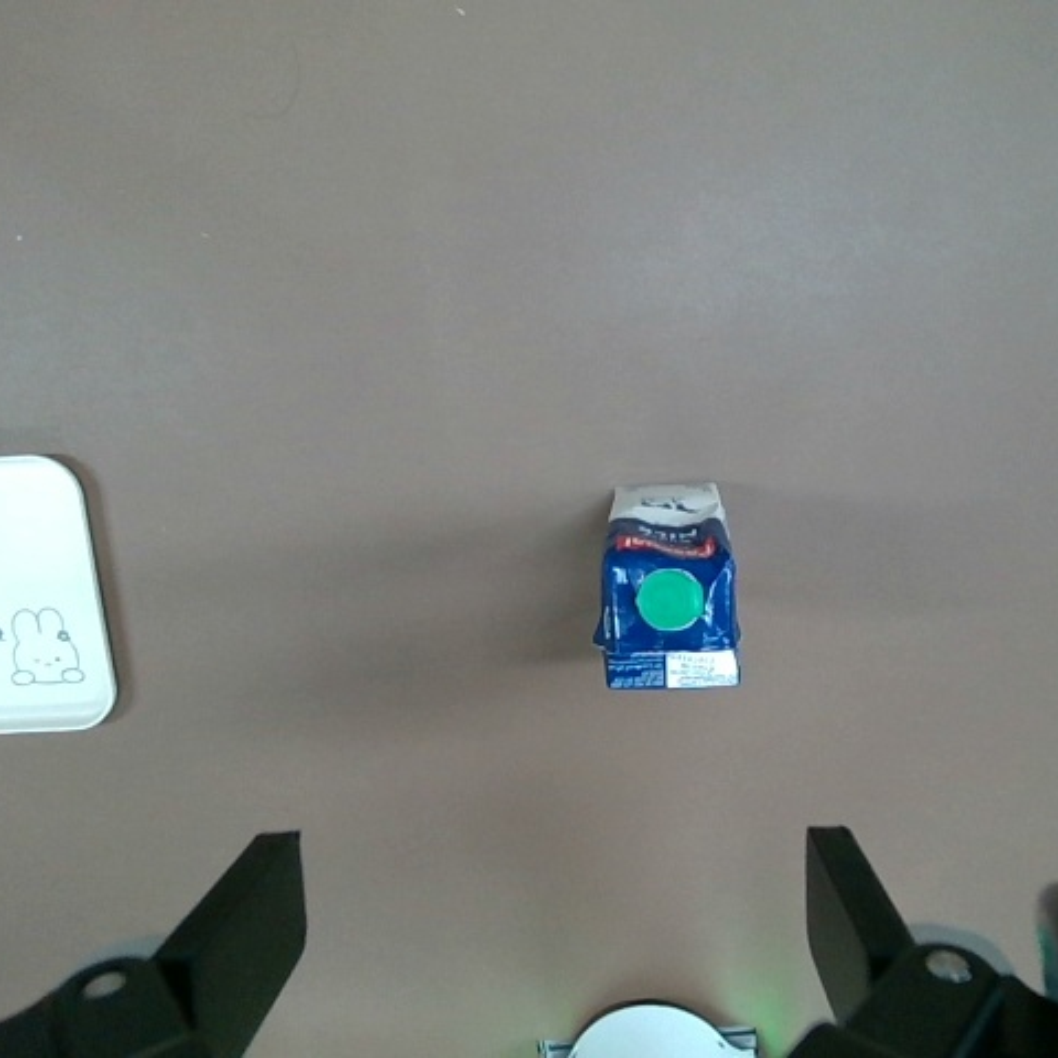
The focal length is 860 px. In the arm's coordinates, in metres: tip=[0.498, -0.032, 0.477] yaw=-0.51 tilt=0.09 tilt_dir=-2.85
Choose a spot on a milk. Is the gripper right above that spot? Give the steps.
Milk: pixel (668, 620)
Where the gripper would land: (620, 536)
Error right in the picture ≈ 0.027 m
Error up in the picture ≈ -0.035 m
Picture right, in the arm's axes = (cos(yaw), sin(yaw)) = (cos(-0.51), sin(-0.51)) = (0.873, -0.488)
Picture up, in the arm's axes = (-sin(yaw), cos(yaw)) = (0.488, 0.873)
Move = error right × picture right + error up × picture up = 0.027 × (0.873, -0.488) + (-0.035) × (0.488, 0.873) = (0.006, -0.044) m
Target = tip + move = (0.498, -0.032) + (0.006, -0.044) = (0.504, -0.076) m
Distance to move = √(0.006² + (-0.044)²) = 0.044 m
Lined up (within 0.02 m)? 0.044 ≥ 0.02, so no
